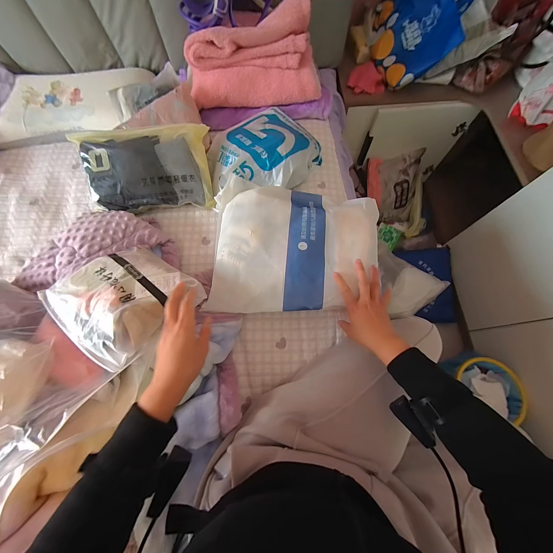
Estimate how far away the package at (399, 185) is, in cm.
112.1
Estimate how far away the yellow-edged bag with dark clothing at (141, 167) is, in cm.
58.9
